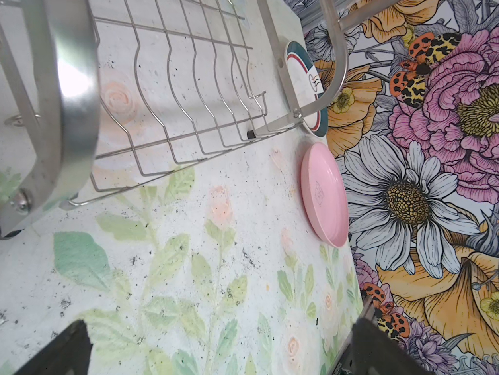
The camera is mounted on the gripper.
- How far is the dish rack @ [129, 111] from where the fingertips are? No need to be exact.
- Approximately 21 centimeters.
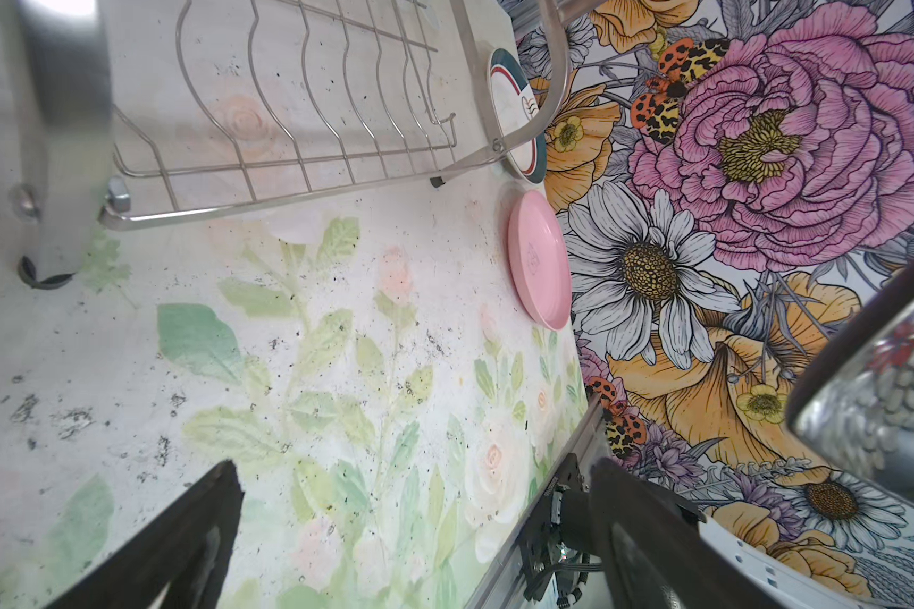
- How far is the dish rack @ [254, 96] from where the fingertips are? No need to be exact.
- Approximately 24 centimeters.
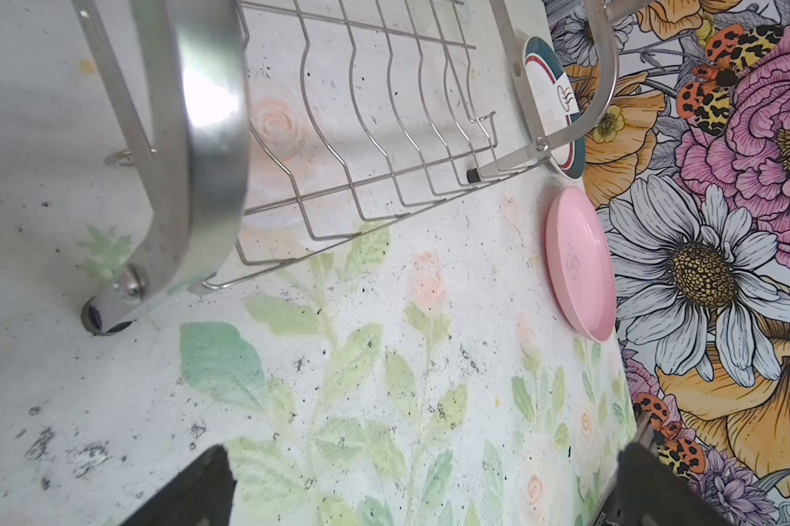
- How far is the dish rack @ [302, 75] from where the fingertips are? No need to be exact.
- Approximately 24 centimeters.
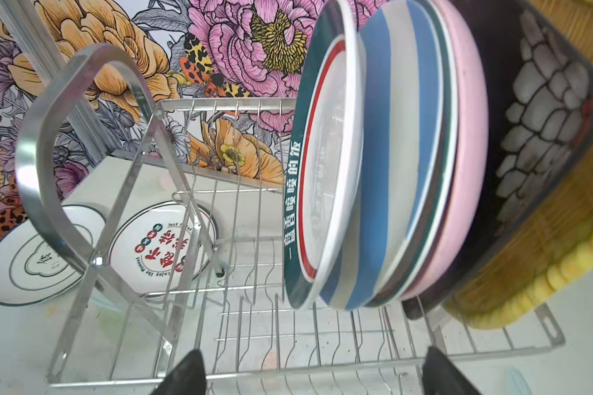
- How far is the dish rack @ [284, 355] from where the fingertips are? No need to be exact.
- Approximately 42 centimeters.
